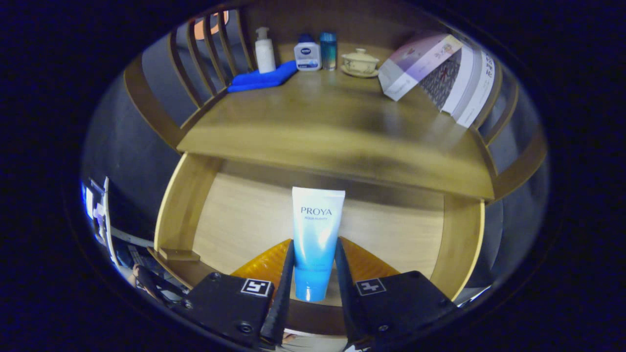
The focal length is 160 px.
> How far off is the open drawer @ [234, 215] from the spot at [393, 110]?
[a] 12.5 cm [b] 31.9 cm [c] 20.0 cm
[b] 31.9 cm
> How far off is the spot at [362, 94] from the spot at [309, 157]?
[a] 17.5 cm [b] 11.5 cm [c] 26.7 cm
[a] 17.5 cm
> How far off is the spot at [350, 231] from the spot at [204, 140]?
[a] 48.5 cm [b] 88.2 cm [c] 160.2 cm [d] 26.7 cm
[d] 26.7 cm
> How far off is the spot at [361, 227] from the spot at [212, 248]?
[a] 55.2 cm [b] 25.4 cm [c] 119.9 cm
[b] 25.4 cm
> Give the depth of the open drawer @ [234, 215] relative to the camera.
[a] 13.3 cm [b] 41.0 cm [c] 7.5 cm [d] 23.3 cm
[d] 23.3 cm
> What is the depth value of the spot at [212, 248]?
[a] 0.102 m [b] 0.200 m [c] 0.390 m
[b] 0.200 m
